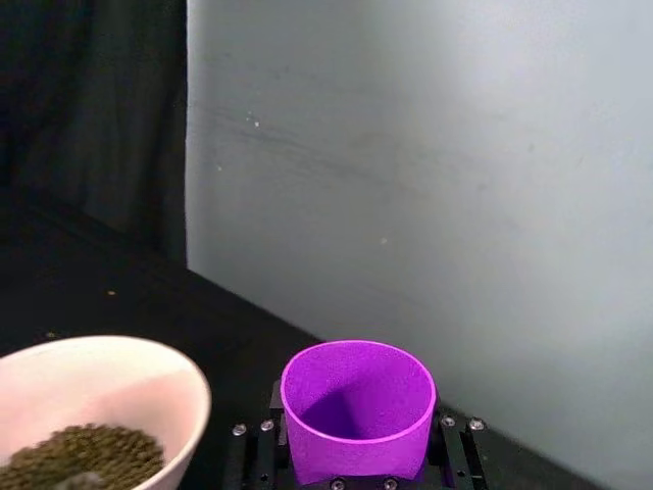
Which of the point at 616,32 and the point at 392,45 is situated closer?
the point at 616,32

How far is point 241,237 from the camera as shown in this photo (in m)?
0.900

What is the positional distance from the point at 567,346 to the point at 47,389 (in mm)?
654

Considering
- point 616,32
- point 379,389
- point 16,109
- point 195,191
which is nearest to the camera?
point 379,389

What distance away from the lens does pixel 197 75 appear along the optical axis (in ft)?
2.854

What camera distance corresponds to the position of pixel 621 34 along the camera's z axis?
0.501 meters

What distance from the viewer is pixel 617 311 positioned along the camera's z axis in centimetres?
56.5

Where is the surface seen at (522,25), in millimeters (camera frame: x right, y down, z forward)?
(274, -307, 553)

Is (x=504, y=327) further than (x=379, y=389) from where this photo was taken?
Yes

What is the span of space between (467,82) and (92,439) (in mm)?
627

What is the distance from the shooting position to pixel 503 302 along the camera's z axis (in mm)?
643

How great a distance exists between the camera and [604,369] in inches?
23.22

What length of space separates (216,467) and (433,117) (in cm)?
56.3

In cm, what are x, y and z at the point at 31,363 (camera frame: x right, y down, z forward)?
(-18.2, 7.3, 24.5)

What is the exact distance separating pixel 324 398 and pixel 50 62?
0.855 metres

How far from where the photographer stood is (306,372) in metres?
0.155

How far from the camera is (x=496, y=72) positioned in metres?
0.582

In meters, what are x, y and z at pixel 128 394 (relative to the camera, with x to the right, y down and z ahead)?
(-0.137, 0.103, 0.277)

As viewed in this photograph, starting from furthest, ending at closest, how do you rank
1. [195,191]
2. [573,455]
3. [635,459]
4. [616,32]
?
[195,191], [573,455], [635,459], [616,32]

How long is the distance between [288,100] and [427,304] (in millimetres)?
460

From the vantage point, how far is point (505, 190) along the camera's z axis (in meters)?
0.606

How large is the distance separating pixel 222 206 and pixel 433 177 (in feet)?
1.571

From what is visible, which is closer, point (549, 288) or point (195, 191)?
point (549, 288)
